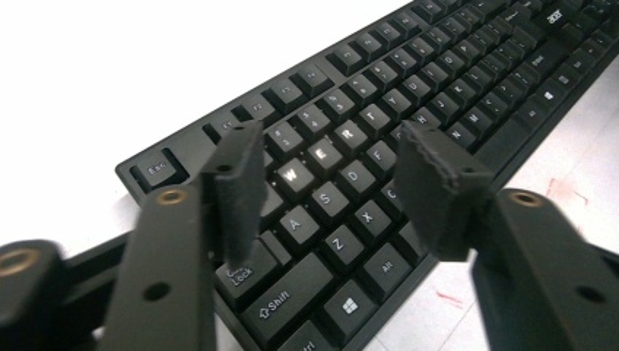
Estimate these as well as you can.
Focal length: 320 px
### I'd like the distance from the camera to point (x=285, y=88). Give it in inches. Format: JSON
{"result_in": 6.7}

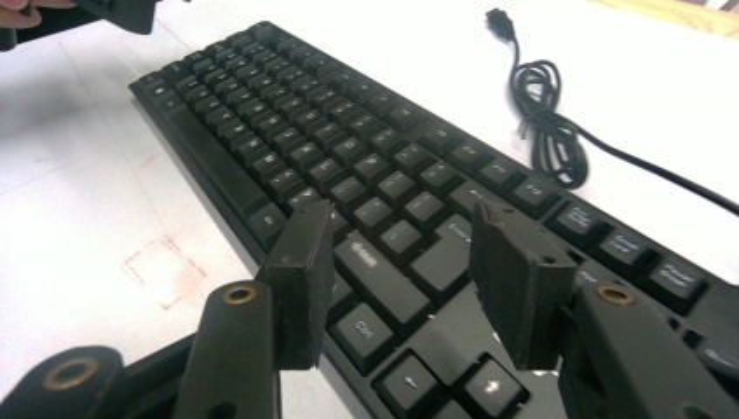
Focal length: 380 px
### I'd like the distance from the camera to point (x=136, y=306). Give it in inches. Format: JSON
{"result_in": 7.0}

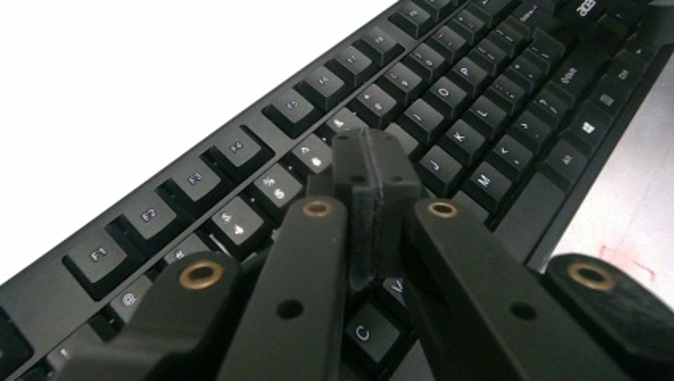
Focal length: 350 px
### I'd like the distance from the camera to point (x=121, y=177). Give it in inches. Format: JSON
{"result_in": 5.5}

